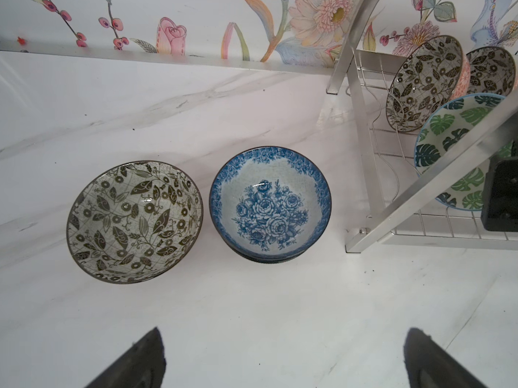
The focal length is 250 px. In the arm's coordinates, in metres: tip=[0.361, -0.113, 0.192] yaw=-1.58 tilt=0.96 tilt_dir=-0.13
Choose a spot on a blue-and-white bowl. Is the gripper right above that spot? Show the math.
Blue-and-white bowl: pixel (270, 203)
Going straight down, the gripper lands at: (257, 342)
Gap right in the picture: about 0.007 m
Gap up in the picture: about 0.134 m
Picture right, in the arm's axes = (cos(yaw), sin(yaw)) = (cos(-1.58), sin(-1.58)) = (-0.009, -1.000)
Picture up, in the arm's axes = (-sin(yaw), cos(yaw)) = (1.000, -0.009)
Move = gap right * picture right + gap up * picture up = 0.007 * (-0.009, -1.000) + 0.134 * (1.000, -0.009) = (0.134, -0.008) m
New position = tip + move = (0.361, -0.113) + (0.134, -0.008) = (0.495, -0.121) m
Length of the move = sqrt(0.134^2 + (-0.008)^2) = 0.134 m
Lined up (within 0.02 m)? 0.134 >= 0.02, so no
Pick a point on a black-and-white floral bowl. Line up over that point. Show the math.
Black-and-white floral bowl: pixel (134, 221)
Going straight down, the gripper lands at: (257, 342)
Gap right in the picture: about -0.140 m
Gap up in the picture: about 0.111 m
Picture right, in the arm's axes = (cos(yaw), sin(yaw)) = (cos(-1.58), sin(-1.58)) = (-0.009, -1.000)
Picture up, in the arm's axes = (-sin(yaw), cos(yaw)) = (1.000, -0.009)
Move = gap right * picture right + gap up * picture up = -0.140 * (-0.009, -1.000) + 0.111 * (1.000, -0.009) = (0.112, 0.139) m
New position = tip + move = (0.361, -0.113) + (0.112, 0.139) = (0.473, 0.026) m
Length of the move = sqrt(0.112^2 + 0.139^2) = 0.179 m
Lined up already (within 0.02 m)? 0.179 >= 0.02, so no
